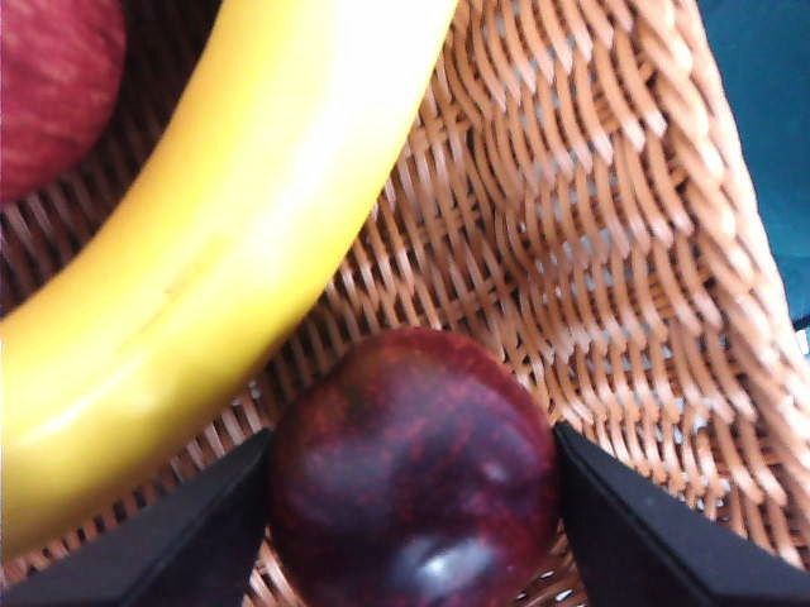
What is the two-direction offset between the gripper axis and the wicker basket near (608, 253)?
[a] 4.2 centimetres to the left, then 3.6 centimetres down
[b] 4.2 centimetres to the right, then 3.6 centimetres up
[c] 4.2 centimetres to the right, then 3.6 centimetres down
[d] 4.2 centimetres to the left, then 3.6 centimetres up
[b] 4.2 centimetres to the right, then 3.6 centimetres up
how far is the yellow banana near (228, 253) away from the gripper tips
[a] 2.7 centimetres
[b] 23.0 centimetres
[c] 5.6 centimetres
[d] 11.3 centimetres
[c] 5.6 centimetres
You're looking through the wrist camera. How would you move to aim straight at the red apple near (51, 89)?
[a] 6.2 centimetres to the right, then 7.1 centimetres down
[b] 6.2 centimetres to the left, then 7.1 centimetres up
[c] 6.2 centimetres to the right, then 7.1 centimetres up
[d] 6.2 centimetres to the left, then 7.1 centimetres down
[b] 6.2 centimetres to the left, then 7.1 centimetres up
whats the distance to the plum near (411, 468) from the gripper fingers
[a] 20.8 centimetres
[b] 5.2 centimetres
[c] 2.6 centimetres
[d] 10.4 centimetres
[c] 2.6 centimetres
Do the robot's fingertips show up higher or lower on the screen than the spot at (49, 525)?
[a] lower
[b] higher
[b] higher
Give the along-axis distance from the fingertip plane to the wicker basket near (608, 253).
2.0 centimetres
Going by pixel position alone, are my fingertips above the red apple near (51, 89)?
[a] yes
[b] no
[b] no
